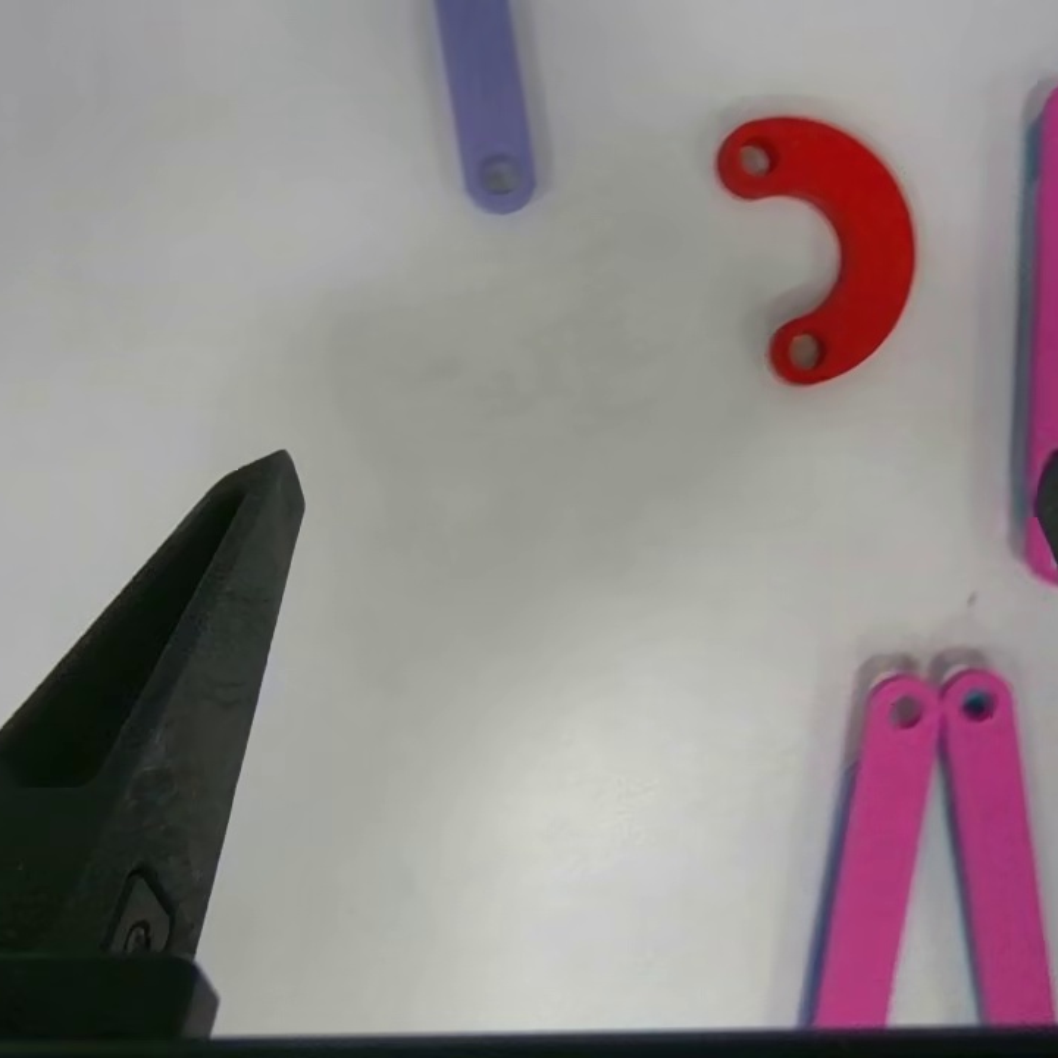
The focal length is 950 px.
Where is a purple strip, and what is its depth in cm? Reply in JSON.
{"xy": [485, 103], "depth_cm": 23.4}
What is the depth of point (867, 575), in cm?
25.8
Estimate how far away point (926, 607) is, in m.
0.260
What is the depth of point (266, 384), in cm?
24.0
